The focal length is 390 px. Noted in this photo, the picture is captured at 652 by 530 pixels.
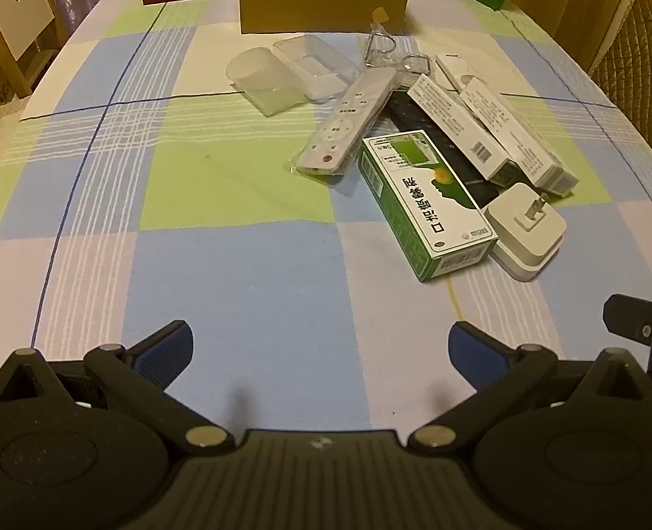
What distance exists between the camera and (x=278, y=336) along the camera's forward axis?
229mm

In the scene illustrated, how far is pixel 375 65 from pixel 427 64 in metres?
0.06

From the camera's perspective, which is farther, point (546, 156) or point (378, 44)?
point (378, 44)

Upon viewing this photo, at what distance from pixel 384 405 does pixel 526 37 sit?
0.60m

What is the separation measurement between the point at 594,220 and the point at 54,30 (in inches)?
59.68

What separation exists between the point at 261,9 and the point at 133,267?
0.34 m

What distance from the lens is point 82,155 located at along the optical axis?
0.29 metres

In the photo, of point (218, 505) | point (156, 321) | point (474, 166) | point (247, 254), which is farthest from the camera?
point (474, 166)

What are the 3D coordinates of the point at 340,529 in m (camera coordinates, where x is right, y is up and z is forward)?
(0.002, -0.036, 0.044)

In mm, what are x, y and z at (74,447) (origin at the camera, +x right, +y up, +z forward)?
(-42, -32, 51)

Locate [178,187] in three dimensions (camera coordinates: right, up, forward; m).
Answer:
(-0.114, 0.058, 0.283)

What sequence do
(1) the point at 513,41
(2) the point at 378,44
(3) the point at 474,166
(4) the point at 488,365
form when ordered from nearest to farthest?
1. (4) the point at 488,365
2. (3) the point at 474,166
3. (2) the point at 378,44
4. (1) the point at 513,41

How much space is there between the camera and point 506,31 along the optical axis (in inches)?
19.38

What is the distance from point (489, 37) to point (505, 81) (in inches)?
5.12

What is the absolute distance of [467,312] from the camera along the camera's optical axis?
244 millimetres

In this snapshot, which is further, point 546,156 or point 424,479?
point 546,156

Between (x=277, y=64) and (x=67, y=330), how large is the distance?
330 millimetres

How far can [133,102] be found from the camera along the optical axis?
0.34 metres

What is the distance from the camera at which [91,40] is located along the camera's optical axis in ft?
1.33

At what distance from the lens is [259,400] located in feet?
0.68

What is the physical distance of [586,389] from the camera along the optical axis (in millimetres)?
69

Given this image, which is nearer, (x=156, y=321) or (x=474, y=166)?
(x=156, y=321)

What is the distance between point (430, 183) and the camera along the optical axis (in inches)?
10.29
